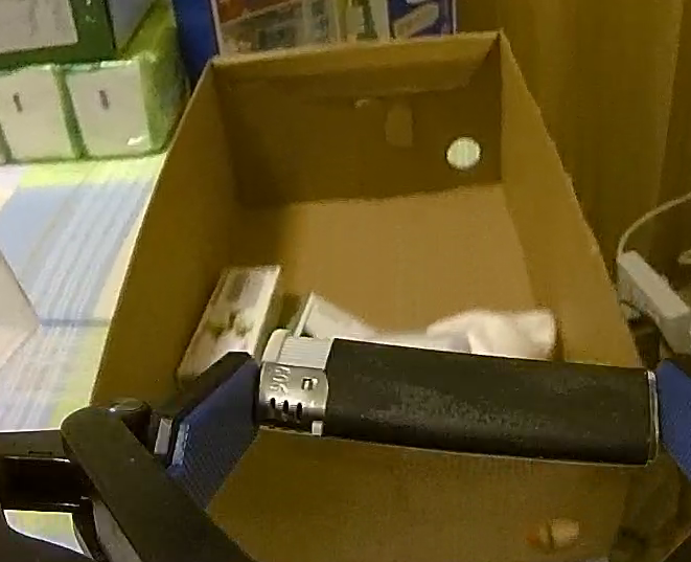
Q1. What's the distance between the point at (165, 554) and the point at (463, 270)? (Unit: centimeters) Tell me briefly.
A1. About 48 centimeters.

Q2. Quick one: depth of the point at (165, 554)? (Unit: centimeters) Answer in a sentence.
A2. The point at (165, 554) sits about 7 centimeters away.

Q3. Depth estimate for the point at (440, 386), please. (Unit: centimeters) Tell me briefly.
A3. Approximately 14 centimeters.

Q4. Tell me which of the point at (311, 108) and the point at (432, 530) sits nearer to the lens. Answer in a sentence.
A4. I'd say the point at (432, 530).

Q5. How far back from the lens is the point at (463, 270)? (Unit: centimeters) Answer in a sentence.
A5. It's 54 centimeters away.

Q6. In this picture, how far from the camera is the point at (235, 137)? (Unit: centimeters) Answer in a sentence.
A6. The camera is 57 centimeters from the point at (235, 137).

